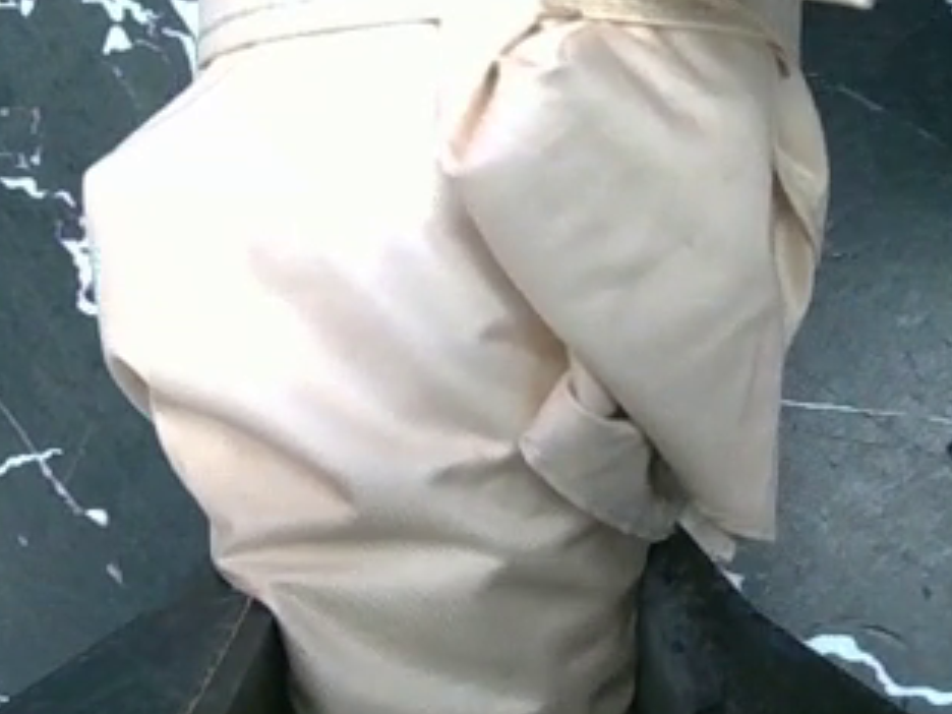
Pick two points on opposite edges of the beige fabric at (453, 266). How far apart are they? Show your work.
Physical span ≈ 5.9 cm
Edge pixels: (86, 195), (787, 331)
Span in the image = sqrt((787 - 86)^2 + (331 - 195)^2) = 714 px
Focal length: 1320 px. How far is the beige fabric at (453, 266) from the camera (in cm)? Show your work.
Depth = focal length * physical span / span in the image = 1320 * 5.9 / 714 = 10.9 cm
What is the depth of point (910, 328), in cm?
15.2
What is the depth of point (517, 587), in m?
0.112
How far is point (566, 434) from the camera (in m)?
0.107
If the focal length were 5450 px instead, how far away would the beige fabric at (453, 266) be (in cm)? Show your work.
Depth = focal length * physical span / span in the image = 5450 * 5.9 / 714 = 45.0 cm
